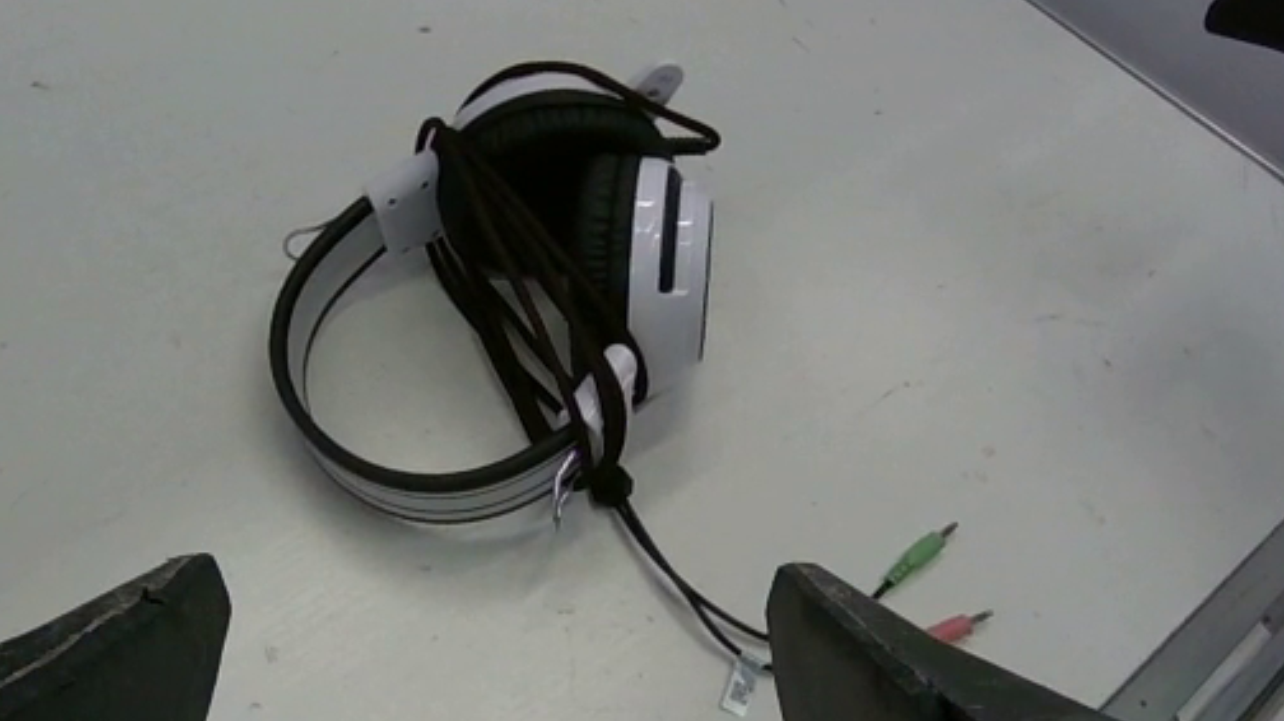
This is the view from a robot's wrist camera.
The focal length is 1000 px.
the headphones seen at (551,199) observed depth (cm):
41.9
width of the headphones seen at (551,199) (cm):
17.0
